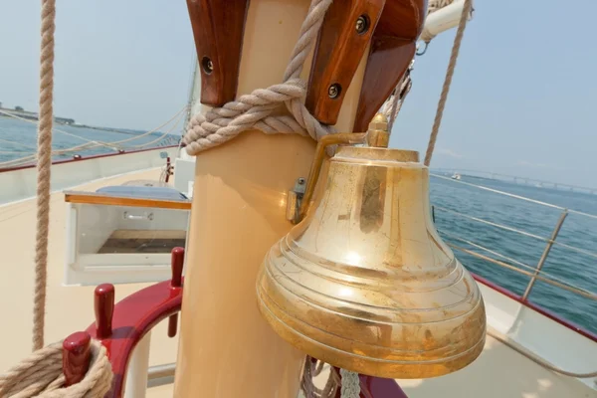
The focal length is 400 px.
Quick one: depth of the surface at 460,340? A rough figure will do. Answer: 414mm
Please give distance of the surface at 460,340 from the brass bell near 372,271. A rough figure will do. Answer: 114mm
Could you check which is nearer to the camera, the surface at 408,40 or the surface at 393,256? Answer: the surface at 393,256
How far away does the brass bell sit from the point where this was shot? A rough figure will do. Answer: 421mm
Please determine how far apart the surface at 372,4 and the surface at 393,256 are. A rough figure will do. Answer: 282mm
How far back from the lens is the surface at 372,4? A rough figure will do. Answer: 452mm
